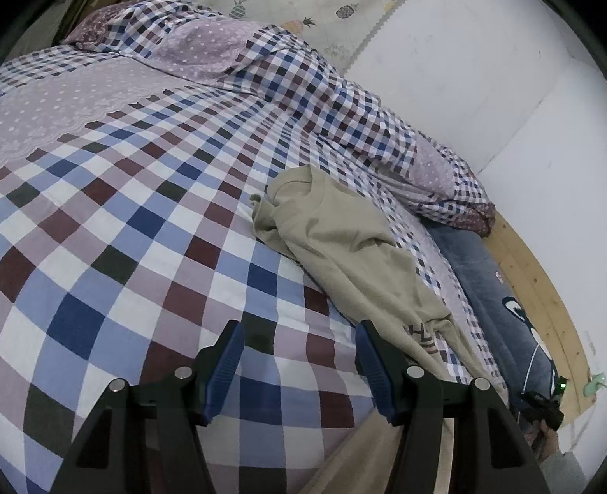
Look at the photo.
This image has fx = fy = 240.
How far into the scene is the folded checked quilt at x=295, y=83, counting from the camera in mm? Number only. 548
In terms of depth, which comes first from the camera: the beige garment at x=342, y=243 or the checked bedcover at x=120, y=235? checked bedcover
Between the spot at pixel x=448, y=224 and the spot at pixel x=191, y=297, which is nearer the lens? spot at pixel x=191, y=297
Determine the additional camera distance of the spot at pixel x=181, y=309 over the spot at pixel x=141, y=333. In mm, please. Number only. 30
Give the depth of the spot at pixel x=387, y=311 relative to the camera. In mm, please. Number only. 208
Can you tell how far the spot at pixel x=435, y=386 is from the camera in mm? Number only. 61
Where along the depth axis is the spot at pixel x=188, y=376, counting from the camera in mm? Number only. 65
